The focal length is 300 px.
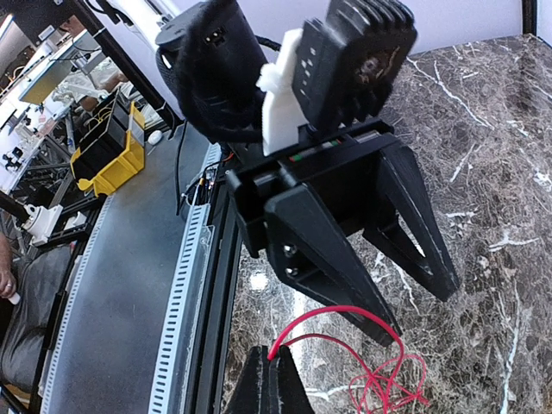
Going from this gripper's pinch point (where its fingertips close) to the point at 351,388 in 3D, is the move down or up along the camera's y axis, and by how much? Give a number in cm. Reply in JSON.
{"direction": "down", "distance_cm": 14.2}

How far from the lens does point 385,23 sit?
0.239 feet

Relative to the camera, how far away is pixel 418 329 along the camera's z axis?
27.3 cm

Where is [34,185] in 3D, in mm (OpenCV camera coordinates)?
(-2738, -257, 2712)

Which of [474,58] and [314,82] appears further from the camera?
[474,58]

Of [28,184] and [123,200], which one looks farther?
[28,184]

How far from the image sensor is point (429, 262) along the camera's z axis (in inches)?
4.90

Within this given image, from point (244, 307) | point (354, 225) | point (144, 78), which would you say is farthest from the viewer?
point (144, 78)

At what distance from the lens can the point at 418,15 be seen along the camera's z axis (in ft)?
1.643

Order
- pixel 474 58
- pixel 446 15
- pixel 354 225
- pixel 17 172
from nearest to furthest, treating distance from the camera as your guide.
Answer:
pixel 354 225 → pixel 474 58 → pixel 446 15 → pixel 17 172

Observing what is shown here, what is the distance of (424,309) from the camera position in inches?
11.06

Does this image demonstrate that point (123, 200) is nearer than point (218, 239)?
No

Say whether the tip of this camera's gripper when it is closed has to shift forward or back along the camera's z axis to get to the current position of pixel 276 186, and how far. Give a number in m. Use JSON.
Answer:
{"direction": "forward", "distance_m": 0.048}

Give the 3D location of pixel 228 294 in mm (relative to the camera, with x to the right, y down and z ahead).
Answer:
(-56, 124, 410)

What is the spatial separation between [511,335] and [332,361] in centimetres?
20.3

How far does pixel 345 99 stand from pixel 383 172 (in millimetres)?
58

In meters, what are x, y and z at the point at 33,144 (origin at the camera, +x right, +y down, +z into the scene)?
(-2.398, -0.647, 2.318)

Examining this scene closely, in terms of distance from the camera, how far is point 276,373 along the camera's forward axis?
7.5 cm

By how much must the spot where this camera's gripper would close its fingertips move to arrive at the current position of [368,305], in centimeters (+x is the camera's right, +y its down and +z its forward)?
(4.0, -1.3, 1.6)

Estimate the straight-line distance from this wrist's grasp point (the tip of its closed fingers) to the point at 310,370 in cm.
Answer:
25.1

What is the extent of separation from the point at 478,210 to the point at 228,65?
337mm

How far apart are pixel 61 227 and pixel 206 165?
0.621 meters

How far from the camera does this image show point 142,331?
1.430 feet

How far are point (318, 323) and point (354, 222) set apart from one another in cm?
19.9

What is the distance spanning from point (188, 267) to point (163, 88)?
0.525 meters

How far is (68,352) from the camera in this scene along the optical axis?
491 mm

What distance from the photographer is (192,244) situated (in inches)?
19.71
